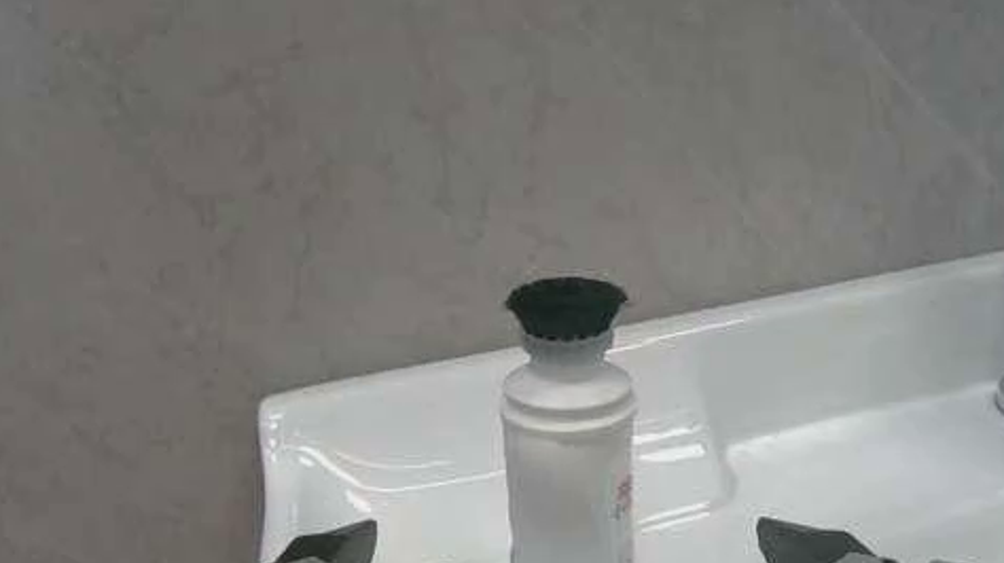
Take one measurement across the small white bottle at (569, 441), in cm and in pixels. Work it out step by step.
Actual size ≈ 3.6 cm
Opposite edges: (505, 441), (632, 441)
Apparent size = 632 − 505 = 127 px
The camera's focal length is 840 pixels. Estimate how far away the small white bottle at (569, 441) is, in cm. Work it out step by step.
Distance from the camera = focal length × actual size ÷ apparent size = 840 × 3.6 ÷ 127 = 23.8 cm
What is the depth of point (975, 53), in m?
0.432
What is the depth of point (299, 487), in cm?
36.6
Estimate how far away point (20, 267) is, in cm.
36.7
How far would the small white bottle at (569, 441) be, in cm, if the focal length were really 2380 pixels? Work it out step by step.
Distance from the camera = focal length × actual size ÷ apparent size = 2380 × 3.6 ÷ 127 = 67.5 cm
